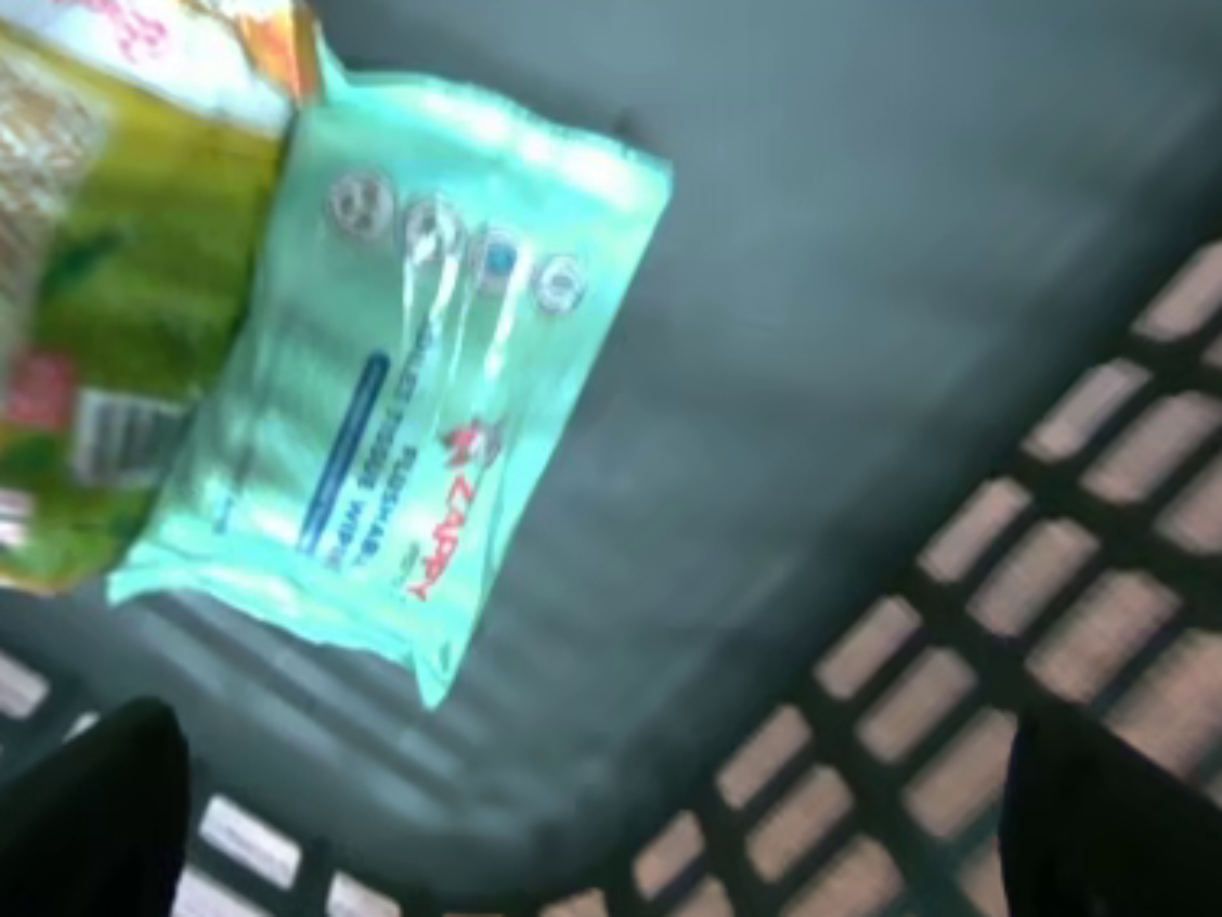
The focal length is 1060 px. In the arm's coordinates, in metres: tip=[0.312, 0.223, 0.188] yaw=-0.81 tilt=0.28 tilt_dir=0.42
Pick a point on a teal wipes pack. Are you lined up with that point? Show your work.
Teal wipes pack: at (401, 352)
Spot straight below the gripper: (516, 414)
Error right in the image ≈ -0.024 m
Error up in the image ≈ 0.015 m
Image right, in the arm's axes = (cos(yaw), sin(yaw)) = (cos(-0.81), sin(-0.81)) = (0.689, -0.724)
Image up, in the arm's axes = (-sin(yaw), cos(yaw)) = (0.724, 0.689)
Move = error right × image right + error up × image up = -0.024 × (0.689, -0.724) + 0.015 × (0.724, 0.689) = (-0.006, 0.028) m
Goal = tip + move = (0.312, 0.223) + (-0.006, 0.028) = (0.306, 0.251) m
Distance to move = √((-0.006)² + 0.028²) = 0.029 m
Lined up (within 0.02 m)? 0.029 ≥ 0.02, so no
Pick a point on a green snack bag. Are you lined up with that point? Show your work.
Green snack bag: at (24, 219)
Spot straight below the gripper: (516, 414)
Error right in the image ≈ -0.093 m
Error up in the image ≈ 0.043 m
Image right, in the arm's axes = (cos(yaw), sin(yaw)) = (cos(-0.81), sin(-0.81)) = (0.689, -0.724)
Image up, in the arm's axes = (-sin(yaw), cos(yaw)) = (0.724, 0.689)
Move = error right × image right + error up × image up = -0.093 × (0.689, -0.724) + 0.043 × (0.724, 0.689) = (-0.033, 0.097) m
Goal = tip + move = (0.312, 0.223) + (-0.033, 0.097) = (0.279, 0.320) m
Distance to move = √((-0.033)² + 0.097²) = 0.102 m
Lined up (within 0.02 m)? 0.102 ≥ 0.02, so no
